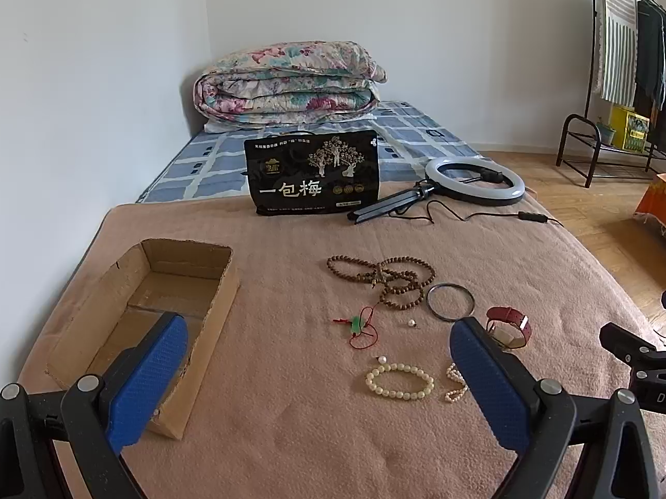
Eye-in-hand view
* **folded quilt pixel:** (289,82)
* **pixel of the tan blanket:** (315,443)
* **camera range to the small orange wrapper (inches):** Can't see any small orange wrapper.
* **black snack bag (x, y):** (313,175)
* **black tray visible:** No.
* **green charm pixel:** (358,327)
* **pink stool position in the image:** Not in view.
